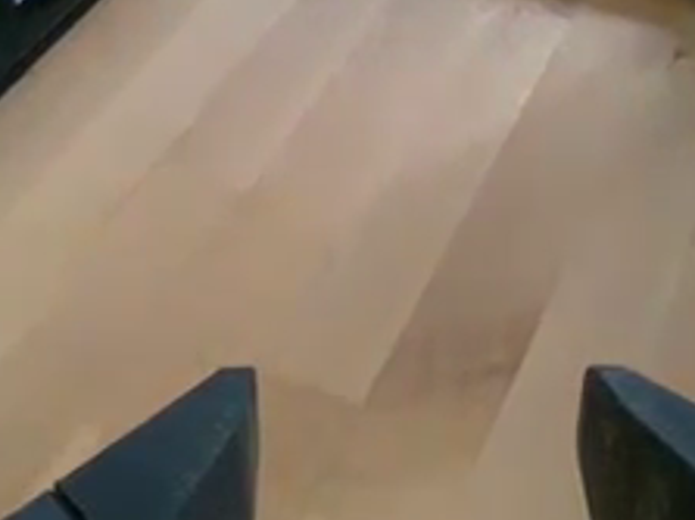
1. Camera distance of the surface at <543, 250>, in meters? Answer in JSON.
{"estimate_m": 0.434}
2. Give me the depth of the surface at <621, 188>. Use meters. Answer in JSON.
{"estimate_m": 0.458}
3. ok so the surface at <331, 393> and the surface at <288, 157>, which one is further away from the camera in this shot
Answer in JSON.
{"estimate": "surface at <288, 157>"}
